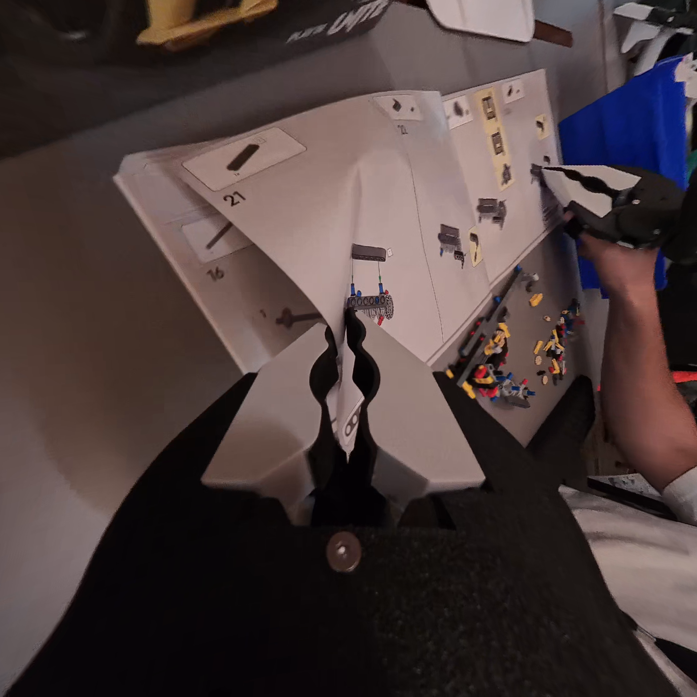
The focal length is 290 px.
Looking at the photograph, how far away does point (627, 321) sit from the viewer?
39.6 cm

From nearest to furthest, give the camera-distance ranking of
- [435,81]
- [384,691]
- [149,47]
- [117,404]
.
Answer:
[384,691], [149,47], [117,404], [435,81]

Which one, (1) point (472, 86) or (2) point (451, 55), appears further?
(1) point (472, 86)

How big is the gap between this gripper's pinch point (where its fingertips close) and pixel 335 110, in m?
0.152

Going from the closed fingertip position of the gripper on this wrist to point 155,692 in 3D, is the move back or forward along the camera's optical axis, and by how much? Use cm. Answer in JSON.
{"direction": "back", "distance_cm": 11.6}

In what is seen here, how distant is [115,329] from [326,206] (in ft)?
0.411

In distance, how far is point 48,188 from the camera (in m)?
0.125

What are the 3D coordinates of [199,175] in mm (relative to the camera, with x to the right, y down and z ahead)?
(-76, -89, 150)

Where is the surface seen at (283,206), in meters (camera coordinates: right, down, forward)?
(-0.035, -0.075, 0.155)

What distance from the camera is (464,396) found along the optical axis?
88mm

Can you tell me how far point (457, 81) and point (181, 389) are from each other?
36.6 centimetres

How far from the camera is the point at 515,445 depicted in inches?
2.87

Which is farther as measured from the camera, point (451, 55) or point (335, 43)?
point (451, 55)

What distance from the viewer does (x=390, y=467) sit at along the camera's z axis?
6.9cm

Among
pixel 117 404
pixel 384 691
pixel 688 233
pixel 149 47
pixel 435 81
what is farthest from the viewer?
pixel 688 233

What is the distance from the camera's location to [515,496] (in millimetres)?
62

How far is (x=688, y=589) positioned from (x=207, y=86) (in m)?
0.648

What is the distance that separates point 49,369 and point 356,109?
0.771 ft

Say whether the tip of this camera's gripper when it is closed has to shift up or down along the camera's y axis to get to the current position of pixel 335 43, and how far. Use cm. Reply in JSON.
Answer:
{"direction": "up", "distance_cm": 19.6}

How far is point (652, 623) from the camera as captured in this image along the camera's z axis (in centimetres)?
33.0

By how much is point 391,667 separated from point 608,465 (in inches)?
137.47

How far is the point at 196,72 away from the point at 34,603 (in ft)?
0.826

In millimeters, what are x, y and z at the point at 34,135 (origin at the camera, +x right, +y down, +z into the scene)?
(-123, -83, 114)

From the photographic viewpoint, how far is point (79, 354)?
133mm

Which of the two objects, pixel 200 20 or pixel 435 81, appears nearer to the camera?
pixel 200 20

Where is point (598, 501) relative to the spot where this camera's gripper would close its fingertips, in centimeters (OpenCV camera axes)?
(40.5, 26.3, 32.1)

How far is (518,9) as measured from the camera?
340 millimetres
